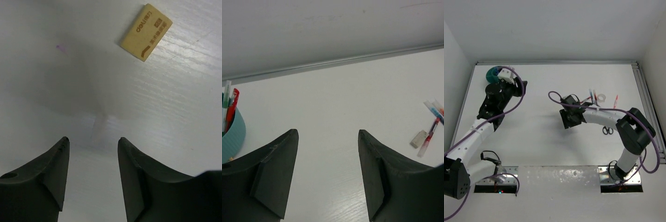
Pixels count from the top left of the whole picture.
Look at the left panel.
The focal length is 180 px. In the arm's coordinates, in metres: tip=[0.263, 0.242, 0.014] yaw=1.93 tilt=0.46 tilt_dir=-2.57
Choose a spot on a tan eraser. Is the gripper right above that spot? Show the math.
Tan eraser: pixel (146, 32)
Where the gripper would land: (96, 126)
Offset right in the picture ≈ 0.037 m
Offset up in the picture ≈ 0.081 m
Picture right, in the arm's axes = (cos(yaw), sin(yaw)) = (cos(1.93), sin(1.93)) = (-0.352, 0.936)
Picture up, in the arm's axes = (-sin(yaw), cos(yaw)) = (-0.936, -0.352)
Move = offset right · picture right + offset up · picture up = 0.037 · (-0.352, 0.936) + 0.081 · (-0.936, -0.352) = (-0.089, 0.006) m
Target = tip + move = (0.263, 0.242) + (-0.089, 0.006) = (0.174, 0.248) m
Distance to move = √((-0.089)² + 0.006²) = 0.089 m
Lined up (within 0.02 m)? 0.089 ≥ 0.02, so no
